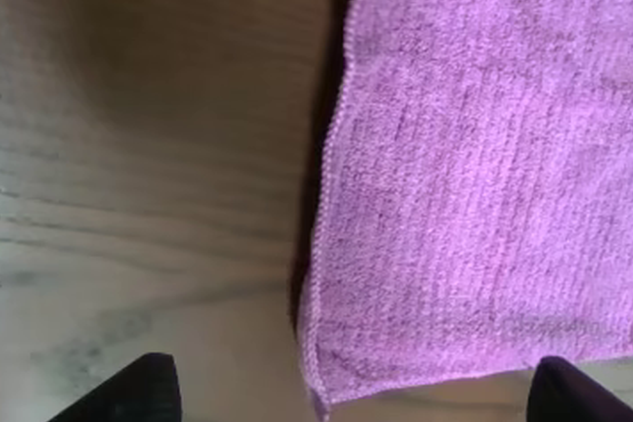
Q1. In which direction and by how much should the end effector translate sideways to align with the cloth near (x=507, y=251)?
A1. Right by 7.7 cm

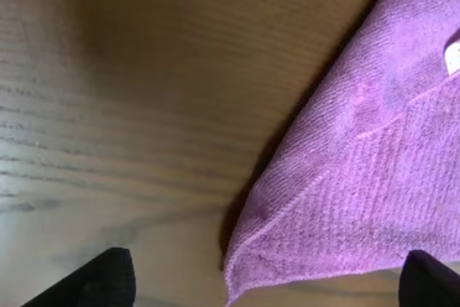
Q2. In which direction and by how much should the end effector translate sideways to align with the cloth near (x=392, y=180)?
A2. Right by 9.1 cm

